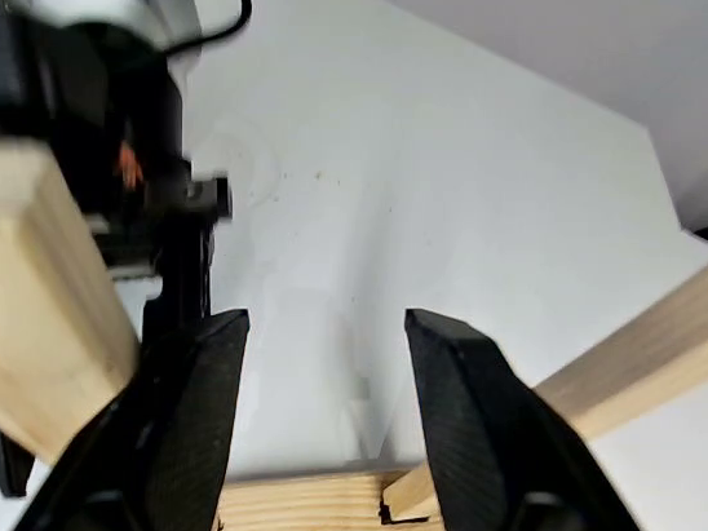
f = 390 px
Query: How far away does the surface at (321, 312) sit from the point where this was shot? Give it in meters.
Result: 0.324 m
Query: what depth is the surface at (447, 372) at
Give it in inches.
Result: 2.9 in
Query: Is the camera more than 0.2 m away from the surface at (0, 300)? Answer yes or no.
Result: No
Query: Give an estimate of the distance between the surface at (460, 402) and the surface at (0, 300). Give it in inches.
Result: 3.2 in
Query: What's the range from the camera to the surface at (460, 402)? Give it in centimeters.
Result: 6.8 cm
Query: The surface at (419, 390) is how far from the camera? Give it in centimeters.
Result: 9.2 cm
